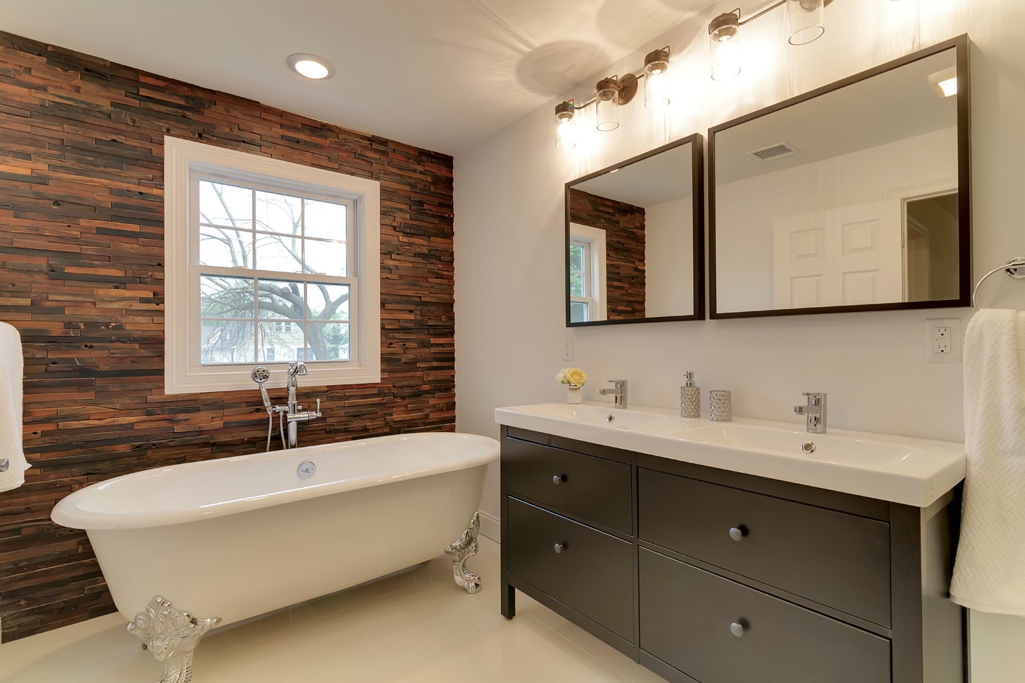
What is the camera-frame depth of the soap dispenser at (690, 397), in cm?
192.7
